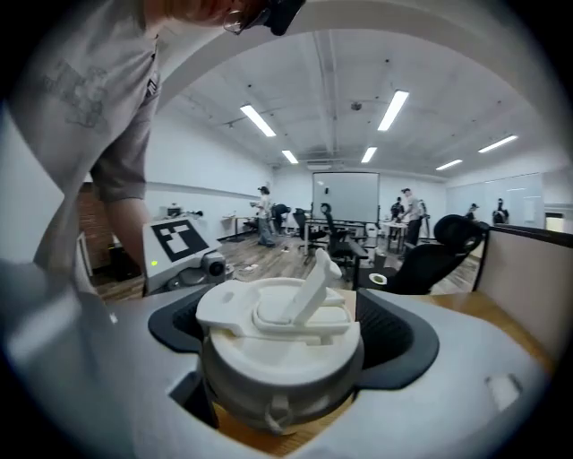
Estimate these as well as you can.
What's nearer the camera in this picture, pixel (x=360, y=147) or pixel (x=221, y=185)?
a: pixel (x=221, y=185) b: pixel (x=360, y=147)
Answer:
a: pixel (x=221, y=185)
how far is pixel (x=213, y=233) from pixel (x=163, y=194) in real life
a: 1.70 m b: 3.60 m
Answer:
a: 1.70 m
Which is nearer to the camera, would you say: pixel (x=213, y=233) or pixel (x=202, y=178)?
a: pixel (x=213, y=233) b: pixel (x=202, y=178)
Answer:
b: pixel (x=202, y=178)
